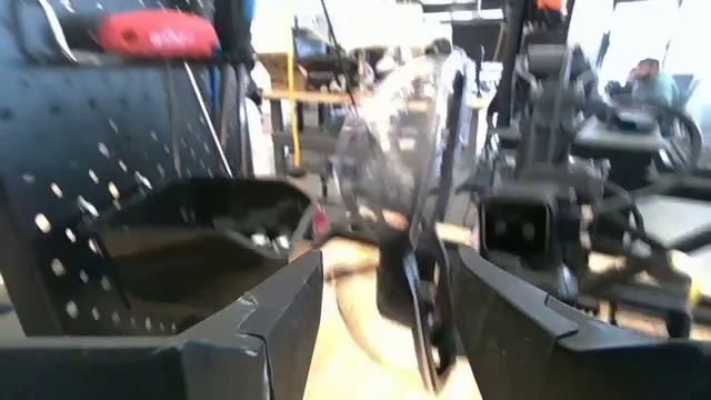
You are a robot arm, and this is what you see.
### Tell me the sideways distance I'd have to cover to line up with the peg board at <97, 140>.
0.16 m to the left or so.

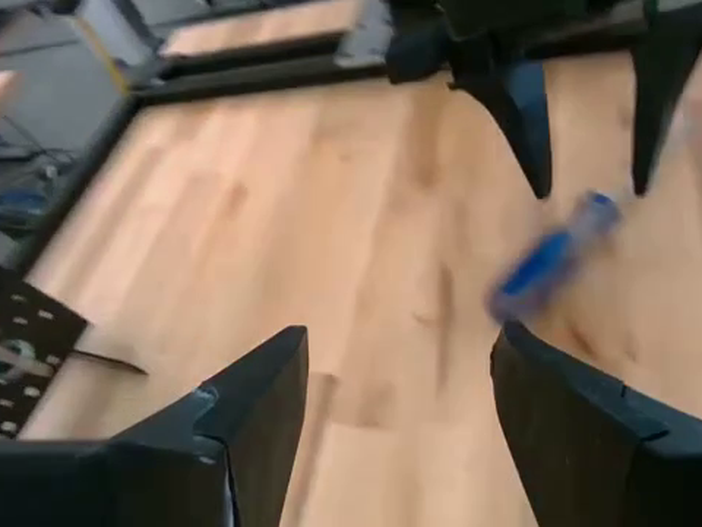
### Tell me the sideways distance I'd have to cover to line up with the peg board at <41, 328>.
0.24 m to the left or so.

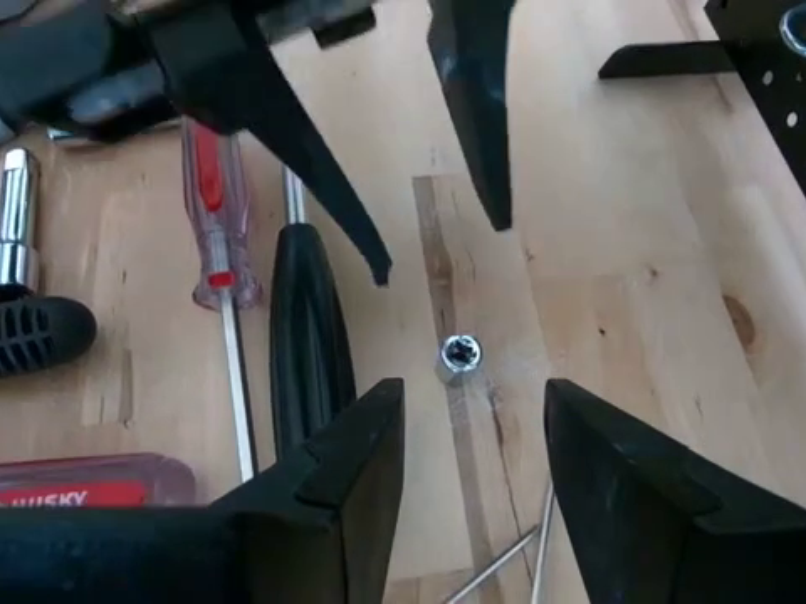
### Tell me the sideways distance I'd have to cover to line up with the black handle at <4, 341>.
0.15 m to the left or so.

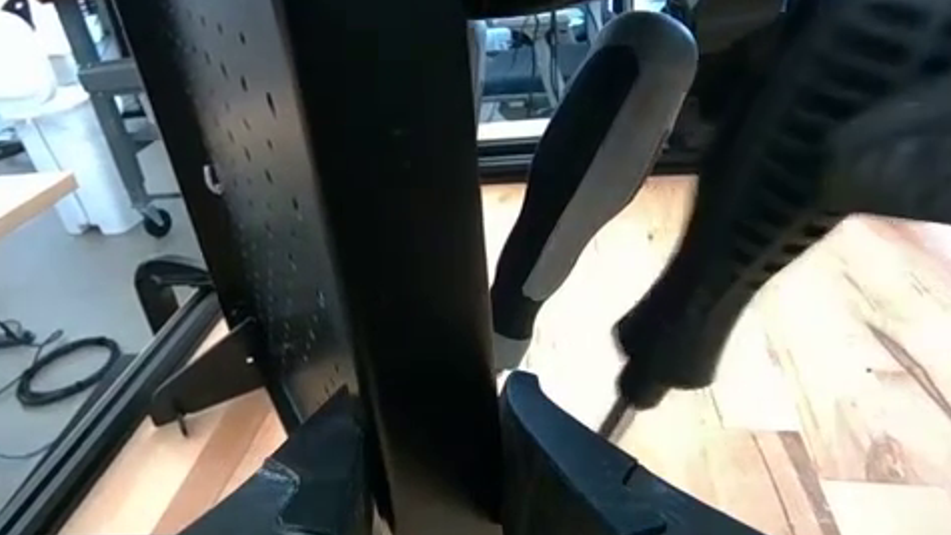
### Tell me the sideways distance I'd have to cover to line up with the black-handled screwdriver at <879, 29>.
0.06 m to the right or so.

